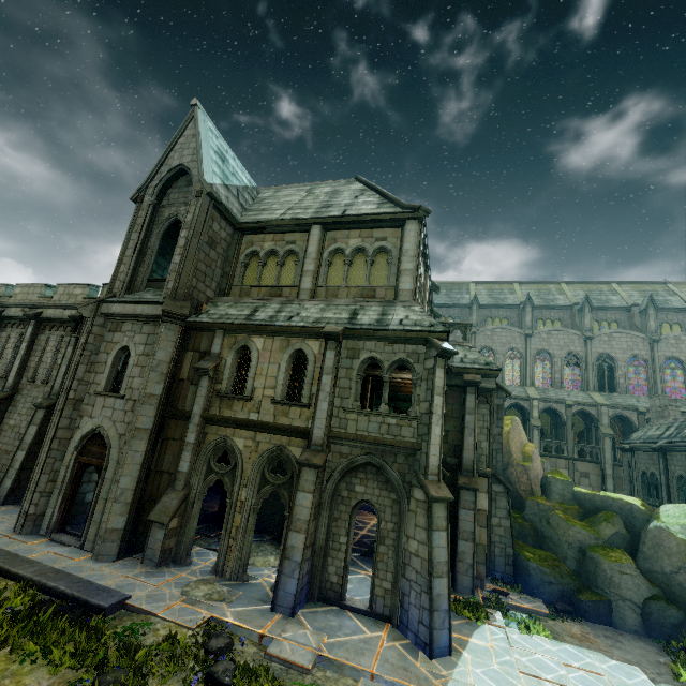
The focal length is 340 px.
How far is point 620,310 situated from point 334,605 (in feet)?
156

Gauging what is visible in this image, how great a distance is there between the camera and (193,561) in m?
11.9

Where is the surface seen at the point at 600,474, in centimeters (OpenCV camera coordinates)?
(2419, 1232, 3219)

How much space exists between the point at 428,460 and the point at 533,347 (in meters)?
35.9

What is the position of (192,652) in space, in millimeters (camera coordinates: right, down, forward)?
(-3169, 6508, 7219)

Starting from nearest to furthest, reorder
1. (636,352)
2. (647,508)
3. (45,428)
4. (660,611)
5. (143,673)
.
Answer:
(143,673) < (660,611) < (647,508) < (45,428) < (636,352)

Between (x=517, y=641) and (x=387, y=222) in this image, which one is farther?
(x=387, y=222)

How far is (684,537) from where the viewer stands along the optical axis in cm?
1190

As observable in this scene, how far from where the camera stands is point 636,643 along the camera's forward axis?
1086 cm

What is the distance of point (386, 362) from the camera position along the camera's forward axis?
1146 cm

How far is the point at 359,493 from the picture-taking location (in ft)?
35.4

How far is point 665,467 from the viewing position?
19750 millimetres

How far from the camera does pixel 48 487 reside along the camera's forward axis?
41.3 feet

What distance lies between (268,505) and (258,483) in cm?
465

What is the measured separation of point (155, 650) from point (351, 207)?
16465 millimetres

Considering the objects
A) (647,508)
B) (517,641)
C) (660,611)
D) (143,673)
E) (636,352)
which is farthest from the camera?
(636,352)

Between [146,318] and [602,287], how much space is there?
178 ft

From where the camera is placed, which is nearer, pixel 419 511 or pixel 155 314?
pixel 419 511

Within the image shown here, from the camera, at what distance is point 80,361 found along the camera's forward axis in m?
13.7

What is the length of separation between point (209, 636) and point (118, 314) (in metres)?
11.6

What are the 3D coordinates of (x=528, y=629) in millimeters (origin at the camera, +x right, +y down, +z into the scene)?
(5786, 8921, 10672)

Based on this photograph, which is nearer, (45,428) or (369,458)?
(369,458)

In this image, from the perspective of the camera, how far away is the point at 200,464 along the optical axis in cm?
1223
